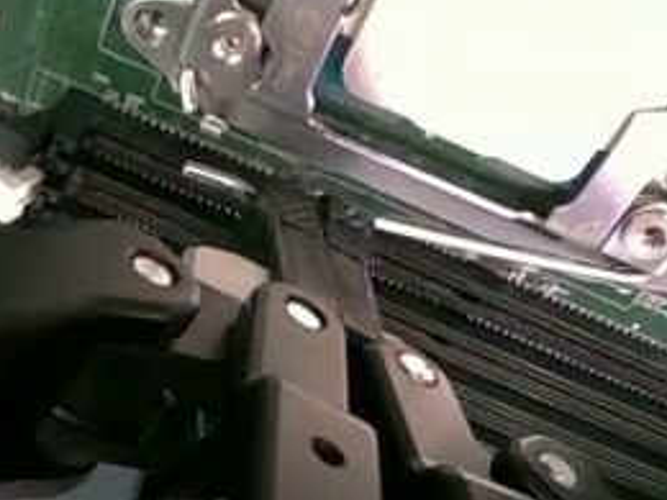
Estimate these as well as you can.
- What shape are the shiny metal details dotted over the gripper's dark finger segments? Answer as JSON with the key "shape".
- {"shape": "round"}
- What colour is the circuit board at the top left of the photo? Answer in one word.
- Green
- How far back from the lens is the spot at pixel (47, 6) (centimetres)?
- 16 cm
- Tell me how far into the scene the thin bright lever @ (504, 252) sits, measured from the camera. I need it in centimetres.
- 17 cm
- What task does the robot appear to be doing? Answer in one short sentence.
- It seems to be handling a thin metal lever beside a processor socket on a computer motherboard.
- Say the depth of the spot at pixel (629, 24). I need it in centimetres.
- 14 cm
